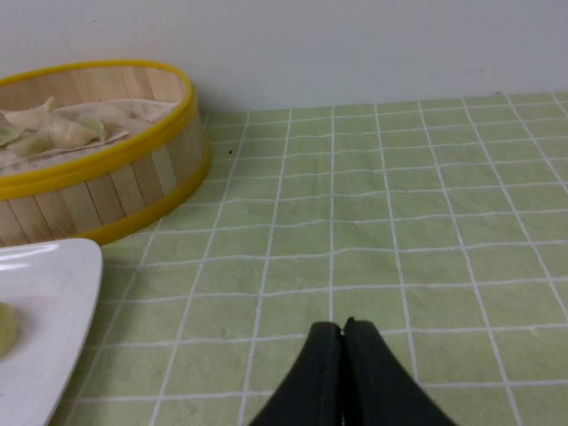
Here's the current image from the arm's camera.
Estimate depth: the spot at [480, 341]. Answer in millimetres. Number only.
303
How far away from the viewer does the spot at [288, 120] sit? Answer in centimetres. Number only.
59.2
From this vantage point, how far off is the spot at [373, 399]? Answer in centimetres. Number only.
8.2
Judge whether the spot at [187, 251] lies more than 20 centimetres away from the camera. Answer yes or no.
yes
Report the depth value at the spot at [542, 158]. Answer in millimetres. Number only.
462
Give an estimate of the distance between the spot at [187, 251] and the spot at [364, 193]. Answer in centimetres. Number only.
15.2
